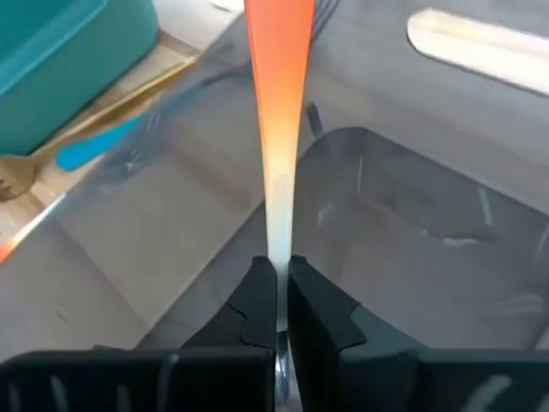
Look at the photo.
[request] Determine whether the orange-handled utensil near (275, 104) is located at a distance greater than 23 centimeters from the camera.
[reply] nope
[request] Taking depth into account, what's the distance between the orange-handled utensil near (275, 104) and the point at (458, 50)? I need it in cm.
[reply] 14.6
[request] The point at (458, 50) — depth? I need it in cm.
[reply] 20.3
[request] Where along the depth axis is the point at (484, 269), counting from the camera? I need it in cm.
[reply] 15.1
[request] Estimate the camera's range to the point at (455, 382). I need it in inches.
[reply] 1.5
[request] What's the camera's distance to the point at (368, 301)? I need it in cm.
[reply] 15.6
